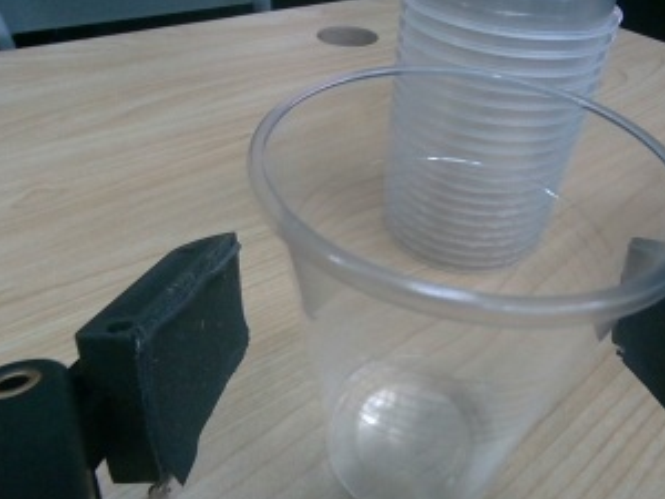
Q: From this vantage point, how far off is the spot at pixel <202, 422>? I need it in inches. Digits only.
A: 3.4
Q: Is the spot at pixel <479, 220> nearer than 10 in to the camera or not?
A: Yes.
Q: Measure the straight-line distance from the spot at pixel <85, 227> to the spot at pixel <114, 382>. I need it in inches. Digits only.
A: 6.4
Q: hey which is further back, the spot at pixel <65, 216> or the spot at pixel <114, 382>
A: spot at pixel <65, 216>
Q: Farther one, the spot at pixel <198, 147> or the spot at pixel <85, 227>?
A: spot at pixel <198, 147>
Q: Tell me how far it is between the spot at pixel <65, 216> and the spot at pixel <202, 422>. I need it in inches. Digits only.
A: 6.4
Q: I want to know how far the spot at pixel <169, 9> is from the camera. I need it in inches. Digits only.
A: 61.8
Q: Let me check the distance from the spot at pixel <169, 9> to the spot at pixel <198, 147>. I need it in inches. Digits only.
A: 61.1
